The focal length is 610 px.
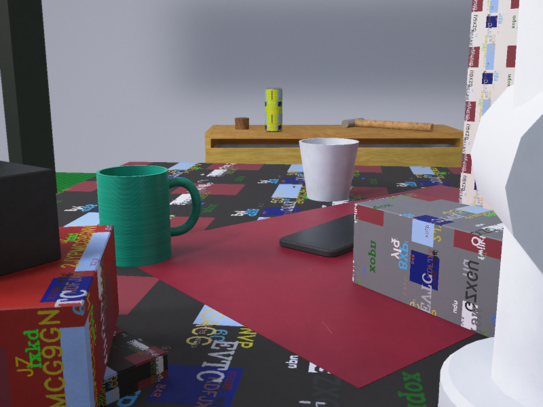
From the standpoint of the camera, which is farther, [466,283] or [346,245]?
[346,245]

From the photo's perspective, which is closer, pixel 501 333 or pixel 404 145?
pixel 501 333

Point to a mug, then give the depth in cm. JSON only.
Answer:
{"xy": [142, 211], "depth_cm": 59.0}

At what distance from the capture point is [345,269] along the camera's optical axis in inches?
23.22

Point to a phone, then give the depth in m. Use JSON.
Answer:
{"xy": [324, 238], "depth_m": 0.668}

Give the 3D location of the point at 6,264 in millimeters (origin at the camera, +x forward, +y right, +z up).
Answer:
(325, -142, -33)

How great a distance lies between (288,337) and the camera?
0.442 m

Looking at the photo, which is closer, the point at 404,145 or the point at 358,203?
the point at 358,203

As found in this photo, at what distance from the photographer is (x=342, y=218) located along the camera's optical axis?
2.476 ft

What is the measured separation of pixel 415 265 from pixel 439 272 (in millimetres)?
24

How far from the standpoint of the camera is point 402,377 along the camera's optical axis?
0.385m

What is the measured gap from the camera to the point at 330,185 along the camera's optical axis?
882 millimetres

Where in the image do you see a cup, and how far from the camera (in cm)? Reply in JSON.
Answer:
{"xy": [328, 167], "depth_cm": 87.2}

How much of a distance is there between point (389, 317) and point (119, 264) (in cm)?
27.4

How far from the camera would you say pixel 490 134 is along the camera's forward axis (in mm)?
299

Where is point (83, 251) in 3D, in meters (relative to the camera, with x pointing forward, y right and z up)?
(0.368, -0.114, -0.029)

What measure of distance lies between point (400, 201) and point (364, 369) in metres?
0.193

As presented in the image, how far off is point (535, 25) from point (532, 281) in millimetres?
114

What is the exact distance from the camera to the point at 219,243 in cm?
68.0

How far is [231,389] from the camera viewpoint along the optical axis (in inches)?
14.61
